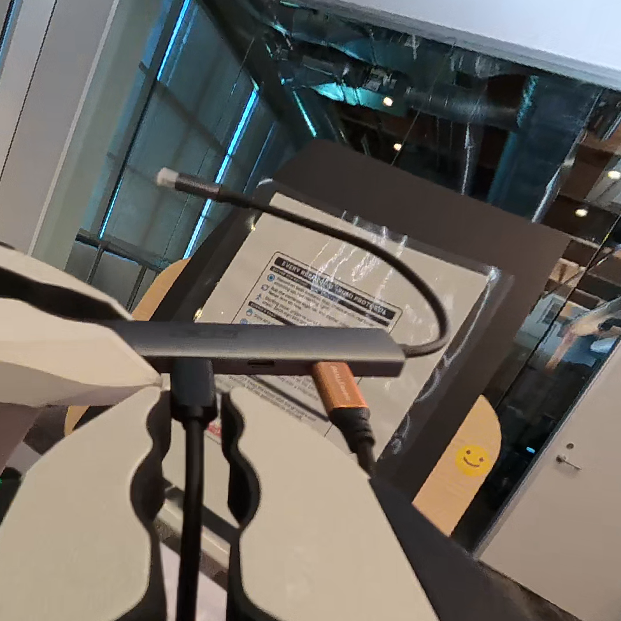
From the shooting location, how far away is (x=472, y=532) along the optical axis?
387.4 cm

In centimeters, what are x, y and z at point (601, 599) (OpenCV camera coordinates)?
(187.7, 195.4, 355.8)

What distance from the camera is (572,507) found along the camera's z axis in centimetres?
367.5

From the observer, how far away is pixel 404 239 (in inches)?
19.30

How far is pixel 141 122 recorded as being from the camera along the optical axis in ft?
14.495

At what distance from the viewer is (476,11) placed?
2814 mm

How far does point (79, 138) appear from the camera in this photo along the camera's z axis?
3.384m

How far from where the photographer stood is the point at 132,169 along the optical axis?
4.510 m

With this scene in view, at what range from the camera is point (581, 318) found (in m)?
4.017

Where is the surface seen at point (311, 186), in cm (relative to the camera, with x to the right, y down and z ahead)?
(-1.1, -12.2, 59.3)

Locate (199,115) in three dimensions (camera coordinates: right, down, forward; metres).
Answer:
(-1.129, -1.741, 5.148)

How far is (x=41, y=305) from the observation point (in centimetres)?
14.8
